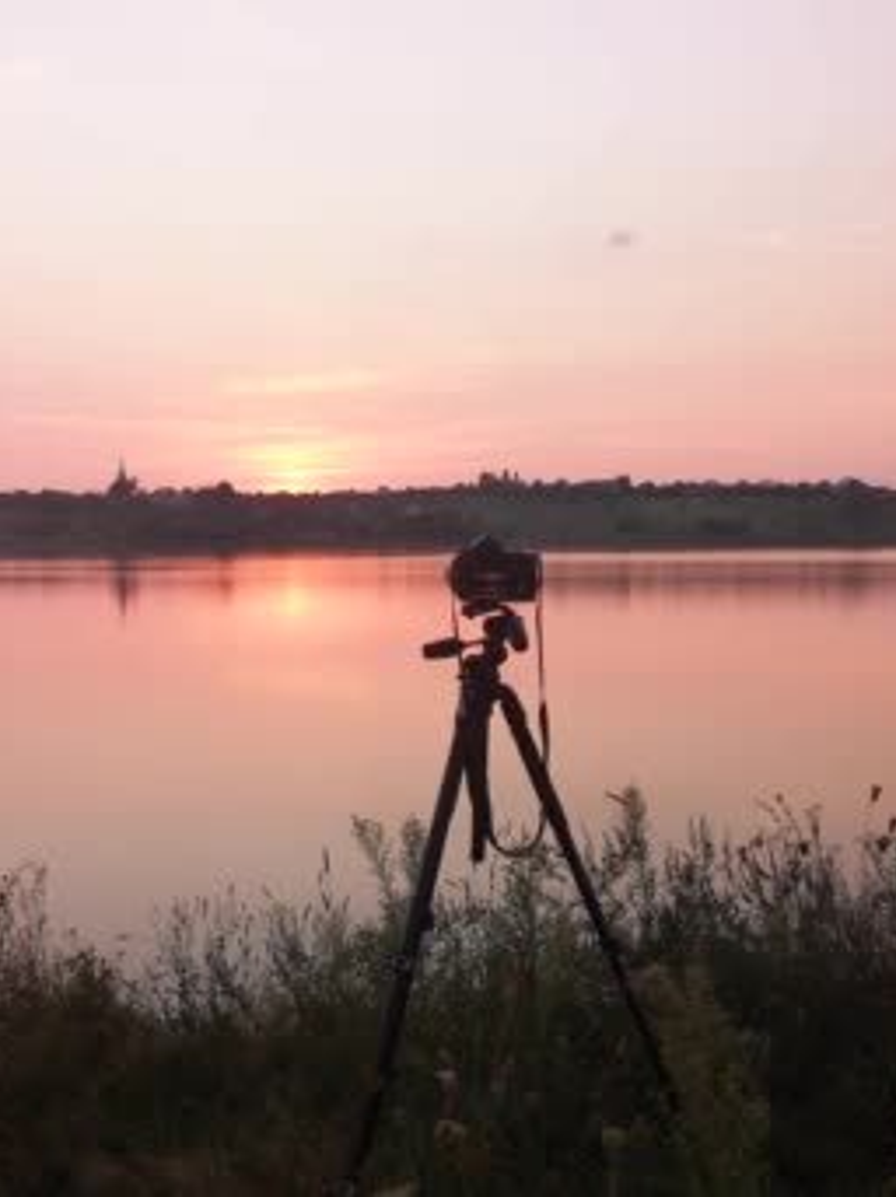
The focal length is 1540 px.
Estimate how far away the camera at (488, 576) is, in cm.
394.7
